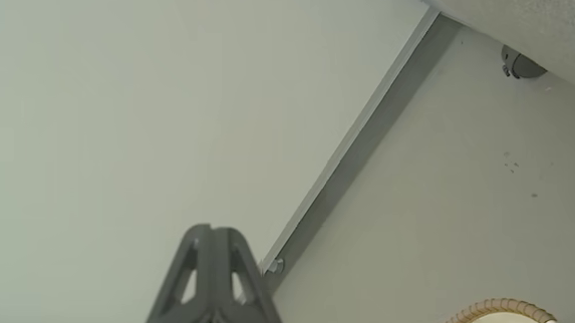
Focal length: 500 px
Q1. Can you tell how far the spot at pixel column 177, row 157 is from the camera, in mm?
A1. 828 mm.

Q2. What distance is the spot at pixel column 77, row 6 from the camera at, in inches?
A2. 26.6 in.

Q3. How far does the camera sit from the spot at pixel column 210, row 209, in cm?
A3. 89.3 cm.

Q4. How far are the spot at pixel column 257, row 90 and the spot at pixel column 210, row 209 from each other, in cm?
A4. 23.8 cm.

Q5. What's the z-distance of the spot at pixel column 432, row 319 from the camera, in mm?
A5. 682 mm.

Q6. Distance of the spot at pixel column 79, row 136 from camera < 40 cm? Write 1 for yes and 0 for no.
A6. 0

